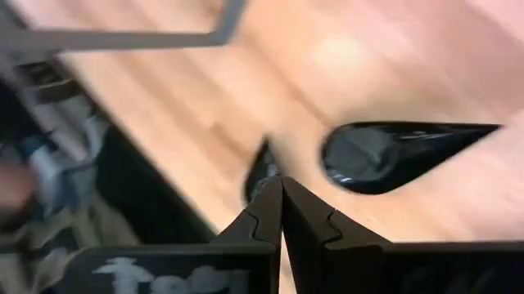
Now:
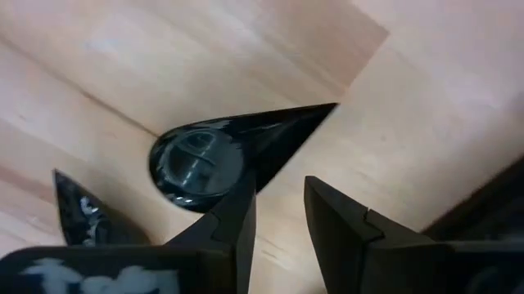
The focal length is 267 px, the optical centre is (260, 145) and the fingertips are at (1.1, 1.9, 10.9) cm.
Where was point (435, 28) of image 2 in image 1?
out of view
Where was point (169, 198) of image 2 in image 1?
[330, 173]
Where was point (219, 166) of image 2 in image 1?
[375, 159]
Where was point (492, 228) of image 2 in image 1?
out of view
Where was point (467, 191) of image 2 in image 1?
out of view
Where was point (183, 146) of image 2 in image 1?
[350, 139]
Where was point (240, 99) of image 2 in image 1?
[404, 109]
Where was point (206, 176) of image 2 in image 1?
[364, 165]
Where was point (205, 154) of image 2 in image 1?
[366, 148]
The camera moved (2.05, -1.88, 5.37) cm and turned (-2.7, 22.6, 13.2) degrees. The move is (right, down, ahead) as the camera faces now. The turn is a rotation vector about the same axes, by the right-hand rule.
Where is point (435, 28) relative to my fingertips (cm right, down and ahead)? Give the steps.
In image 1: out of view, so can't triangulate
Estimated depth ≈ 9.3 cm
Right of the camera = (x - centre x) * depth / focal length = (435 - 260) * 9.3 / 267 = 6.1 cm
Down from the camera = (y - centre y) * depth / focal length = (28 - 145) * 9.3 / 267 = -4.1 cm
From the fingertips = (right, down, depth) - fingertips = (6.1, -4.1, 9.3) - (1.1, 1.9, 10.9) = (5.0, -6.0, -1.6) cm
Between the fingers? no
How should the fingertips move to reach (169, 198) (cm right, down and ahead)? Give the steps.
In image 1: (330, 173)
Lens distortion: small
Without the rotation = (330, 173) rotated by (2.7, -22.6, -13.2) degrees = (227, 155)
Parallax in x = 227 - 169 = 58 px
Pixels from centre = 227 - 260 = -33 px
Depth = (focal length * move right - pixels from centre * move ahead) / parallax = (267 * 2.05 - (-33) * 5.37) / 58 = (547.35 - (-177.21)) / 58 = 724.56 / 58 = 12.5 cm
Right of the camera = (x - centre x) * depth / focal length = (169 - 260) * 12.5 / 267 = -4.3 cm
Down from the camera = (y - centre y) * depth / focal length = (198 - 145) * 12.5 / 267 = 2.5 cm
From the fingertips = (right, down, depth) - fingertips = (-4.3, 2.5, 12.5) - (1.1, 1.9, 10.9) = (-5.4, 0.6, 1.6) cm
Between the fingers? no
